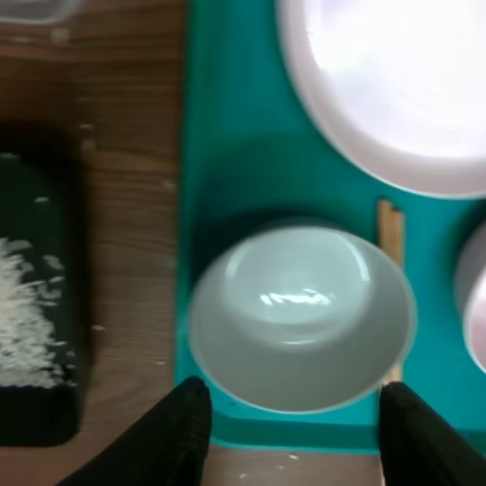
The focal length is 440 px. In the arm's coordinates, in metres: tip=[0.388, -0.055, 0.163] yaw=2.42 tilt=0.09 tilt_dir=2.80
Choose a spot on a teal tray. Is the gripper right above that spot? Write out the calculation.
Teal tray: at (263, 170)
Going straight down, the gripper lands at: (272, 183)
Gap right in the image ~ -0.005 m
Gap up in the image ~ 0.007 m
Image right, in the arm's axes = (cos(yaw), sin(yaw)) = (cos(2.42), sin(2.42)) = (-0.751, 0.661)
Image up, in the arm's axes = (-sin(yaw), cos(yaw)) = (-0.661, -0.751)
Move = gap right * image right + gap up * image up = -0.005 * (-0.751, 0.661) + 0.007 * (-0.661, -0.751) = (-0.001, -0.009) m
Target = tip + move = (0.388, -0.055) + (-0.001, -0.009) = (0.387, -0.064) m
Length of the move = sqrt((-0.001)**2 + (-0.009)**2) = 0.009 m
Lined up (within 0.02 m)? 0.009 < 0.02, so yes
